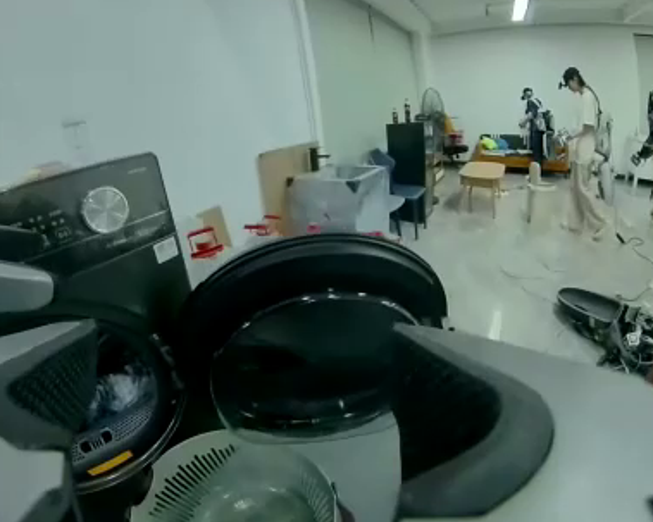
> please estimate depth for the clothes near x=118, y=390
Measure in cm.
47.5 cm.
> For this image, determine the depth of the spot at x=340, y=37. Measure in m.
2.115 m.
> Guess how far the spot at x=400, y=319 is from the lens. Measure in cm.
38.4 cm.
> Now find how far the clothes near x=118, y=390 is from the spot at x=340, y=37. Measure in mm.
3129 mm.
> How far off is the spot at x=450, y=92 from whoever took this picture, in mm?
4339 mm.
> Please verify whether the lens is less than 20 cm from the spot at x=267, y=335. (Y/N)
N.
